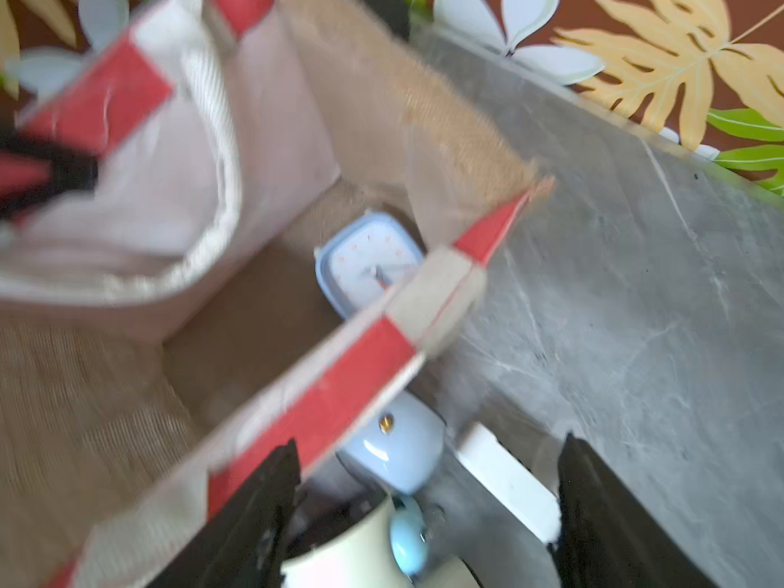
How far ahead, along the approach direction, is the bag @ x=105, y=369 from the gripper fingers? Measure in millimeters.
144 mm
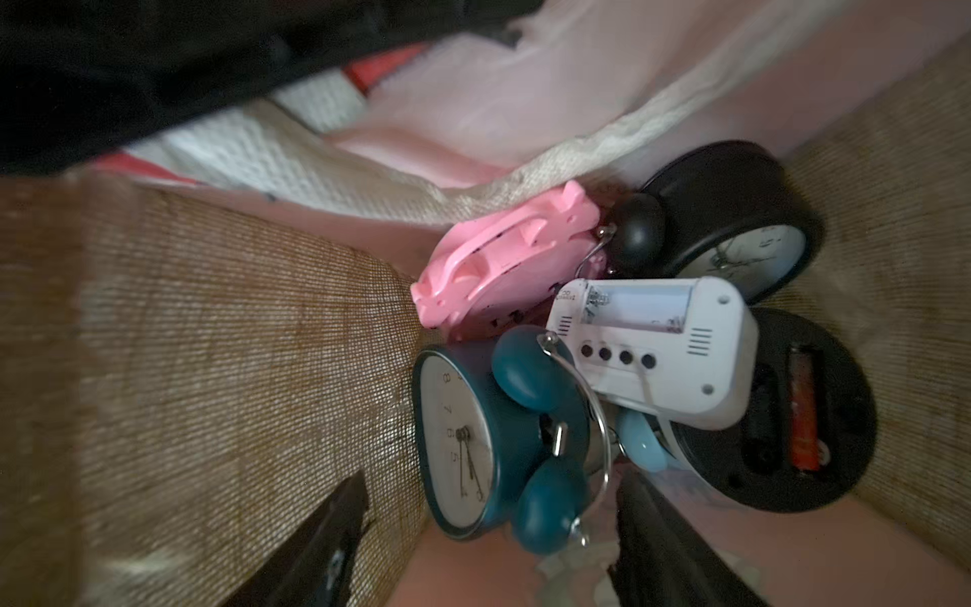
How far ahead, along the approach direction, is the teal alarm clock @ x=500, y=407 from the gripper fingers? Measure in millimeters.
41 mm
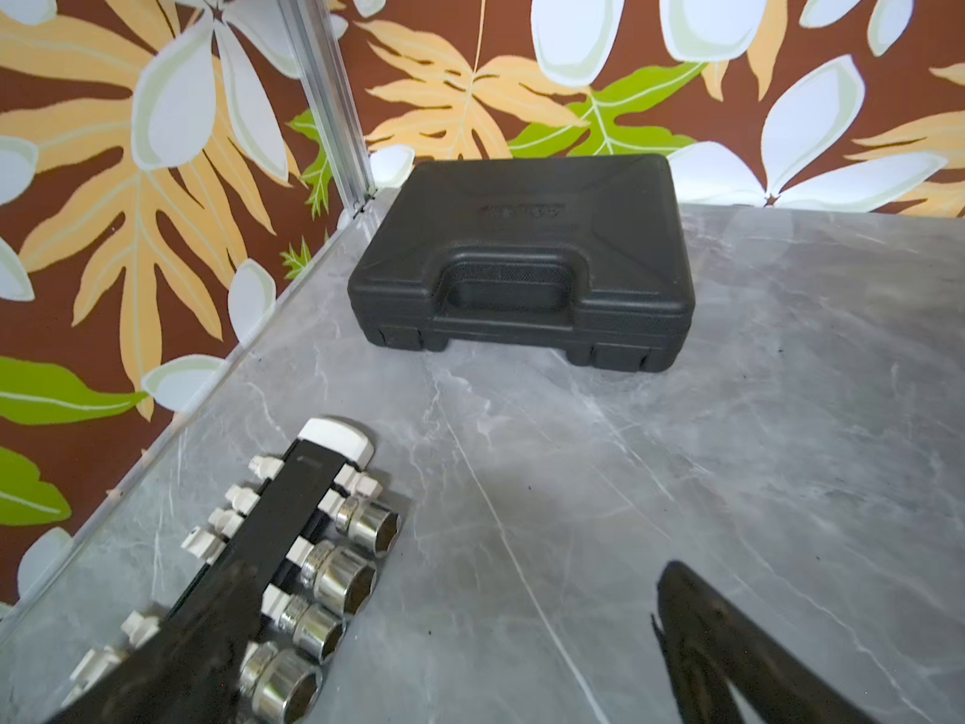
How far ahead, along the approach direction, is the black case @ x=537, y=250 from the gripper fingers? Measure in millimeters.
222 mm
